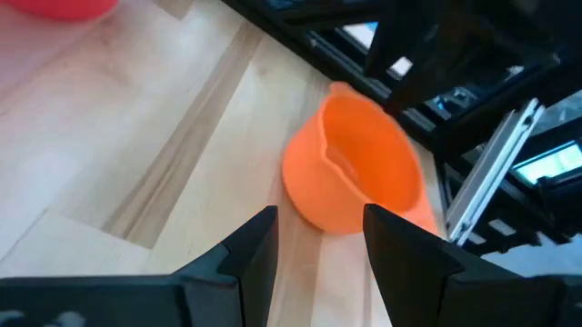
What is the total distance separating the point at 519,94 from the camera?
11.01 inches

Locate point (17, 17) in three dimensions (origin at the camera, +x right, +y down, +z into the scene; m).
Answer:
(-0.142, -0.076, 0.150)

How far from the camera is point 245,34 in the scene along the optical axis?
0.836 feet

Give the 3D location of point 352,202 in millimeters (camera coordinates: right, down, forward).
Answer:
(33, 20, 163)

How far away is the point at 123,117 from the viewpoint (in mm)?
156

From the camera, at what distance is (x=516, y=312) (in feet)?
0.137

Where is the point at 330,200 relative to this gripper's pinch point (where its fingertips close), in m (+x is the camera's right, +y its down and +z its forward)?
(0.011, 0.000, 0.058)

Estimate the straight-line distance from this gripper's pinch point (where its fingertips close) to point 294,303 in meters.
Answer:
0.072

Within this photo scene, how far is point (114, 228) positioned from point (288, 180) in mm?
97

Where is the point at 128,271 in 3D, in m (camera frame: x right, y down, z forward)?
(-0.069, 0.044, 0.123)

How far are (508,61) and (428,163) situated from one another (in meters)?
0.174

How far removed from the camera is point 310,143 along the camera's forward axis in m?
0.172

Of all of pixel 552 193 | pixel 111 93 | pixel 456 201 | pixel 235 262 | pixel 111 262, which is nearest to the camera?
pixel 235 262

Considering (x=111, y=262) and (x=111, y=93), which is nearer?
(x=111, y=262)

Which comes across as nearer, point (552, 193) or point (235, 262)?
point (235, 262)

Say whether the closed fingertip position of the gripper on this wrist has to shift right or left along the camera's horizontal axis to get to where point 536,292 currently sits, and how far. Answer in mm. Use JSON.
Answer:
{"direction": "right", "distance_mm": 22}

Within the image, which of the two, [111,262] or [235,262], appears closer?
[235,262]

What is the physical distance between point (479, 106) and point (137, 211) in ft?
1.051

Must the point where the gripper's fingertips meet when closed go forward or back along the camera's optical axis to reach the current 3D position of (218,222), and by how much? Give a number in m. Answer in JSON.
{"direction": "forward", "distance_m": 0.047}

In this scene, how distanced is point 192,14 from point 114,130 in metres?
0.128

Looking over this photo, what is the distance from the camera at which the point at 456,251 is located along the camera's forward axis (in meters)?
0.068

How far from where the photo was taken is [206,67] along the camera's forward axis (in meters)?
0.209

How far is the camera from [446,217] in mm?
269

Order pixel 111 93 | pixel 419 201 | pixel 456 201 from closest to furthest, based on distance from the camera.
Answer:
1. pixel 111 93
2. pixel 419 201
3. pixel 456 201

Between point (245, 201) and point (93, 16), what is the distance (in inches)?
5.42

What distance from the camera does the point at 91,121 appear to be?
14.5 centimetres

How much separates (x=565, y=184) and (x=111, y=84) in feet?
1.566
